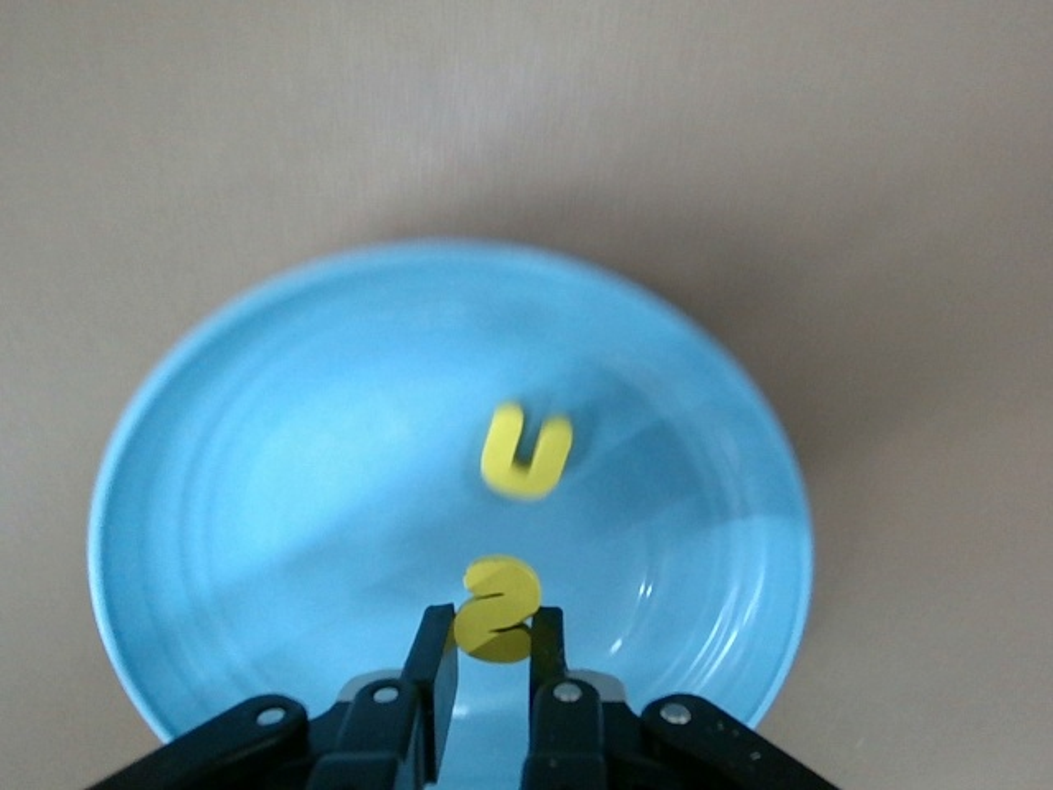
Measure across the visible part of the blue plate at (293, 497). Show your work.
Real span ~ 18.1 cm
Edge pixels: (96, 495), (798, 477)
Span in the image = sqrt((798 - 96)**2 + (495 - 477)**2) = 702 px
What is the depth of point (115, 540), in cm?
16.9
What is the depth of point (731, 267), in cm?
17.6
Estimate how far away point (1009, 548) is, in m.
0.21
